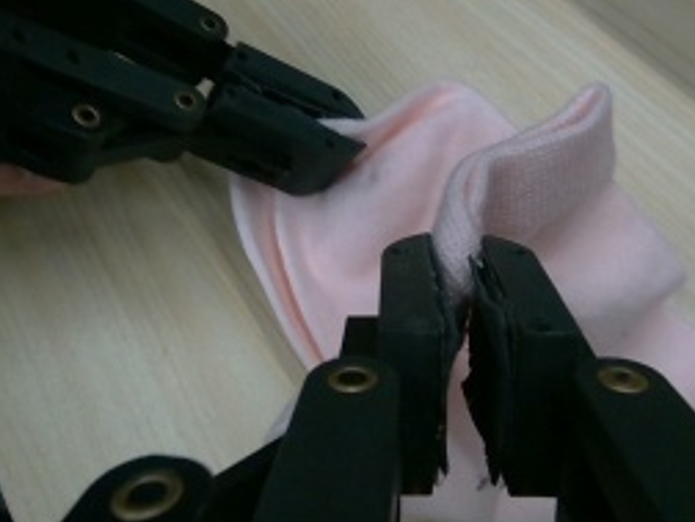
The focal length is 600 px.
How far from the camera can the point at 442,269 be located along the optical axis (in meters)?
0.10

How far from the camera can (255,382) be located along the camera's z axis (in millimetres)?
163

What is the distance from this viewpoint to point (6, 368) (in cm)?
17.7

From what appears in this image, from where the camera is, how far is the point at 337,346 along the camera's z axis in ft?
0.52

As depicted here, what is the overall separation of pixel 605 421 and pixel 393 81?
0.15 m

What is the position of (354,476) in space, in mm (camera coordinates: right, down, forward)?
(1, 20, 56)

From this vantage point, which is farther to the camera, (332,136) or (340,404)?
(332,136)

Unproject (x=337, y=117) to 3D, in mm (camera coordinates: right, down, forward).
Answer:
(-2, -39, 164)

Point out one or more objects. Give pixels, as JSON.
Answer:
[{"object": "sock", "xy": [536, 186]}]

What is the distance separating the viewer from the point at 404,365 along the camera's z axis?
77mm

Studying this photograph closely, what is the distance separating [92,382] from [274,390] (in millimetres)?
51

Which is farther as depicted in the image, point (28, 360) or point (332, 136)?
point (28, 360)

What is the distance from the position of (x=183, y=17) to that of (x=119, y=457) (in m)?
0.11

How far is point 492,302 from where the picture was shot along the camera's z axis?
0.276ft

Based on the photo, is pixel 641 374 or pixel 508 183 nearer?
pixel 641 374

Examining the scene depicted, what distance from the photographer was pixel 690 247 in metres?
0.16

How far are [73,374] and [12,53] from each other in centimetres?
8.9

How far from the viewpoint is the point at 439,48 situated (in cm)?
19.6
